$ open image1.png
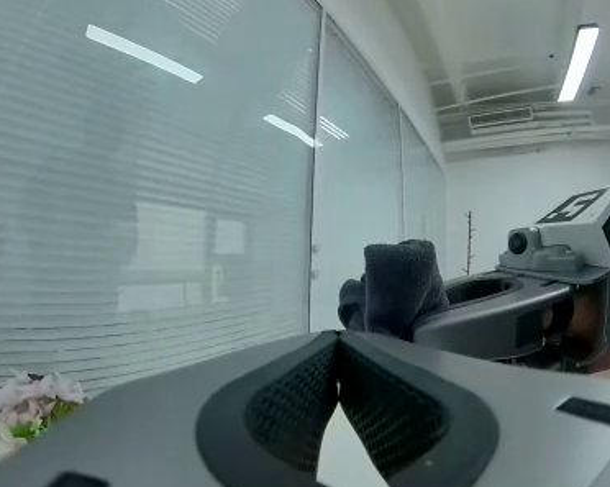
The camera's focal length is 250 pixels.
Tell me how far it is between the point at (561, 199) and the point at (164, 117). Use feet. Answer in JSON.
{"answer_ft": 12}
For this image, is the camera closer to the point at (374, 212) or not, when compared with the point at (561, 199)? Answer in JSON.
{"answer": true}
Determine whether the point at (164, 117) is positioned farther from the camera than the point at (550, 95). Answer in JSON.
{"answer": false}
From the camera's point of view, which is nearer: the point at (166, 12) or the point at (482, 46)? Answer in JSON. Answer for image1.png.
{"answer": "point at (166, 12)"}
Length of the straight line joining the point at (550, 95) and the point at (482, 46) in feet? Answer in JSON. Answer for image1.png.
{"answer_ft": 4}
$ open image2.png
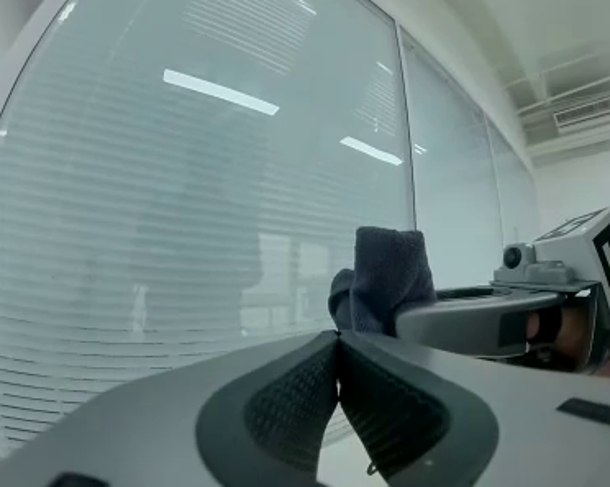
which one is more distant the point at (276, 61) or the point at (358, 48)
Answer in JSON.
{"answer": "point at (358, 48)"}
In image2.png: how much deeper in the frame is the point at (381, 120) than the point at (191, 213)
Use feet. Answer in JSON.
{"answer_ft": 1}
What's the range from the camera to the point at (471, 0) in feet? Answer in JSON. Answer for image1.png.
{"answer_ft": 4}
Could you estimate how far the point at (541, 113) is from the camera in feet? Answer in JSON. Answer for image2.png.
{"answer_ft": 6}
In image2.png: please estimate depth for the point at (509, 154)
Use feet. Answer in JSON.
{"answer_ft": 5}
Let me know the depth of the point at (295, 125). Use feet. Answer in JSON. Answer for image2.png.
{"answer_ft": 2}
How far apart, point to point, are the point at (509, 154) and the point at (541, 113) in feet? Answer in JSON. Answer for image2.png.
{"answer_ft": 4}
